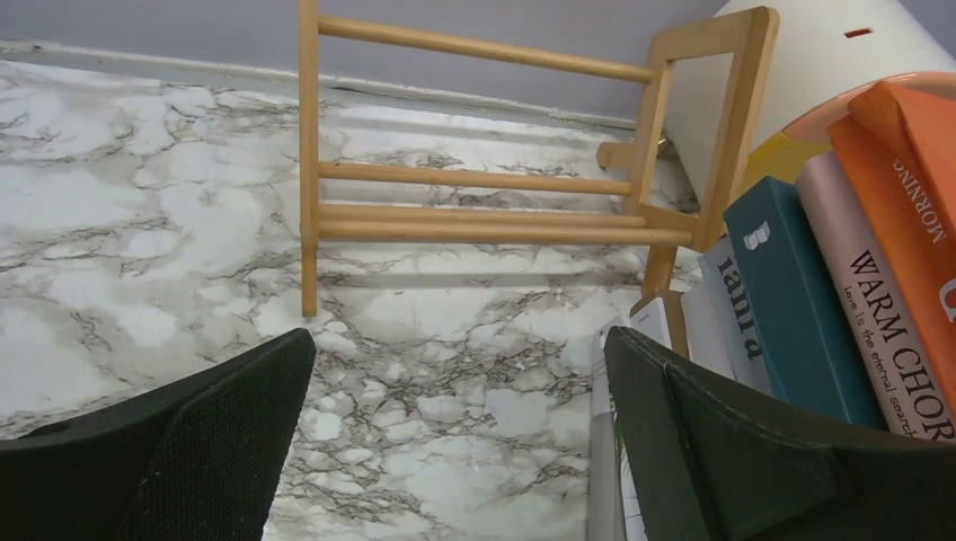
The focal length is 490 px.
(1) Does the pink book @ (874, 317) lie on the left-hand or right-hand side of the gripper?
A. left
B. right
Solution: B
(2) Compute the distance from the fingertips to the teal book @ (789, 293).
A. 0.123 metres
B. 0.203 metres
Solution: B
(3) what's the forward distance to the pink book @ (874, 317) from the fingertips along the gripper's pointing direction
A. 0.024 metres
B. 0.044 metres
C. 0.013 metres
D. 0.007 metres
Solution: B
